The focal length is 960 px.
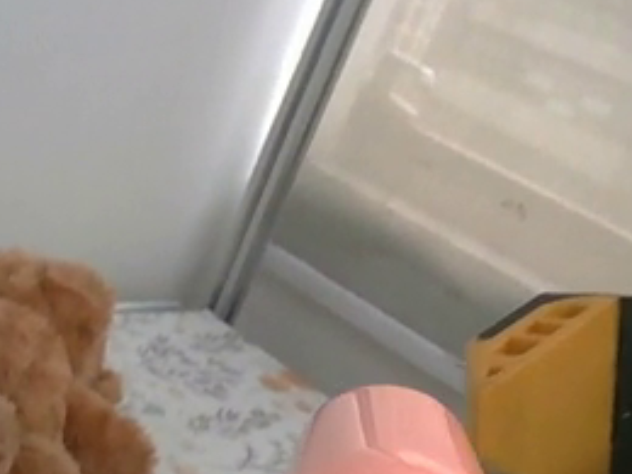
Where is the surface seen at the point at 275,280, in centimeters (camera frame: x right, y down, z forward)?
(-4.1, 4.8, 101.0)

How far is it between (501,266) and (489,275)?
0.049 feet

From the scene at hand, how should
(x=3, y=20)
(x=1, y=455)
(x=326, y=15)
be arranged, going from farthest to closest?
(x=326, y=15) > (x=3, y=20) > (x=1, y=455)

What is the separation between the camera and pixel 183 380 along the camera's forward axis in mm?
766

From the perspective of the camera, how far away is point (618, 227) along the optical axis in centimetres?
83.6

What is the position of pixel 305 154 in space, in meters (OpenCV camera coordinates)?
(-0.010, -0.079, 0.964)

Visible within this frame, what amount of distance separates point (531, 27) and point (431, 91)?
0.11 meters

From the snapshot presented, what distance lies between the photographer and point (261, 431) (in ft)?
2.42

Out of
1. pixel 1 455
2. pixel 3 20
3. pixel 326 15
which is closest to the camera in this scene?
pixel 1 455

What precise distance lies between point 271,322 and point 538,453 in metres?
0.79

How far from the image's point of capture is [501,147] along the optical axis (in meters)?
0.89

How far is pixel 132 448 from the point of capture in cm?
56.7

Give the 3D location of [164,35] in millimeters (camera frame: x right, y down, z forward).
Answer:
(-125, -164, 824)

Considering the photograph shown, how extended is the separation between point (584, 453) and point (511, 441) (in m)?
0.03

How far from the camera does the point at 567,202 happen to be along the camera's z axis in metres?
0.86

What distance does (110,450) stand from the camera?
561 millimetres

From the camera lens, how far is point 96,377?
634 millimetres

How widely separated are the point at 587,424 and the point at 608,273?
62.6cm

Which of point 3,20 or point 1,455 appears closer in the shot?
point 1,455

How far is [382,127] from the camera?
0.96 meters

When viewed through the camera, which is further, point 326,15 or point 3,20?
point 326,15

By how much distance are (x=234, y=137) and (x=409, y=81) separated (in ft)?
0.58
